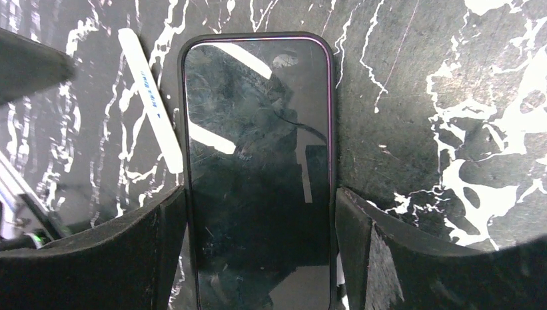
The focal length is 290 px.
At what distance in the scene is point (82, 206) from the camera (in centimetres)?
30.7

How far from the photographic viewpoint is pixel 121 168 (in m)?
0.26

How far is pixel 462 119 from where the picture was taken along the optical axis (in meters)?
0.12

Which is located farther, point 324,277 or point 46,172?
point 46,172

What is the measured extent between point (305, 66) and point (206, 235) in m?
0.10

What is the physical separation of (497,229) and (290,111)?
0.10 metres

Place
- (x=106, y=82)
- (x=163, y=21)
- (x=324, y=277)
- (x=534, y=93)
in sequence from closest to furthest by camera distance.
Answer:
1. (x=534, y=93)
2. (x=324, y=277)
3. (x=163, y=21)
4. (x=106, y=82)

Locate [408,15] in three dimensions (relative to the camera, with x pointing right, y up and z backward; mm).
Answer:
(61, 63, -129)

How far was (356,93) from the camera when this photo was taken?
0.472ft

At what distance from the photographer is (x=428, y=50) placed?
0.413 ft

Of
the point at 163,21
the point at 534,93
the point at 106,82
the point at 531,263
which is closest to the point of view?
the point at 531,263

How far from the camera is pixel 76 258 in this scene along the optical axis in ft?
0.20

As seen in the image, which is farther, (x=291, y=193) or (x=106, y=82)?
(x=106, y=82)

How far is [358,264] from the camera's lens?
10.4 cm

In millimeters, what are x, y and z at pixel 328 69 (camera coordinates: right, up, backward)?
(26, 40, -137)

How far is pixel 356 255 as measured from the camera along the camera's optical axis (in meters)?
0.11

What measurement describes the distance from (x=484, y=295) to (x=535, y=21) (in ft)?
0.37

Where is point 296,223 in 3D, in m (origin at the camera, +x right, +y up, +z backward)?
(0.011, -0.033, -0.140)

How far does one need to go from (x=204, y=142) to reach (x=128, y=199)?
0.520ft

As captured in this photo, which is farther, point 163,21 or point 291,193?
point 163,21

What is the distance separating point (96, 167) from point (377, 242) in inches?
11.22

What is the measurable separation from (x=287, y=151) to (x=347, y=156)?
33mm

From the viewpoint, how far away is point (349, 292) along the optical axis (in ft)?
0.38
